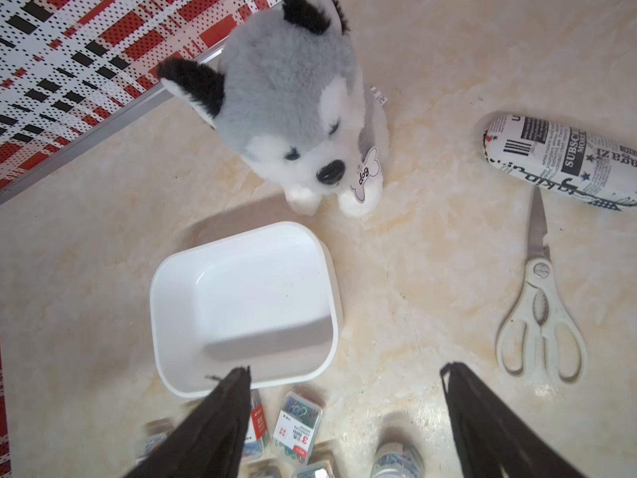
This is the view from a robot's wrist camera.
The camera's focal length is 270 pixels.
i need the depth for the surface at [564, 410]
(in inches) 10.0
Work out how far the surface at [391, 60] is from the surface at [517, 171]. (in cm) 21.3
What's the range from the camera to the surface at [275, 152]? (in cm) 18.3
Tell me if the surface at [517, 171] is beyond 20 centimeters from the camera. yes
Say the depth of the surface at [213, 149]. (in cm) 44.4
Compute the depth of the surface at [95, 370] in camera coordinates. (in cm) 49.3
